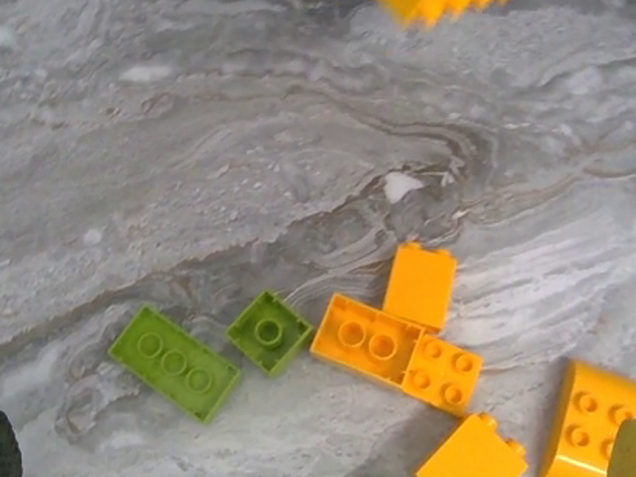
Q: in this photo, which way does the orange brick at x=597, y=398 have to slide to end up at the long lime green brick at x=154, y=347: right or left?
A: left
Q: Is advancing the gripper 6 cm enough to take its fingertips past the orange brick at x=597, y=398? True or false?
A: False
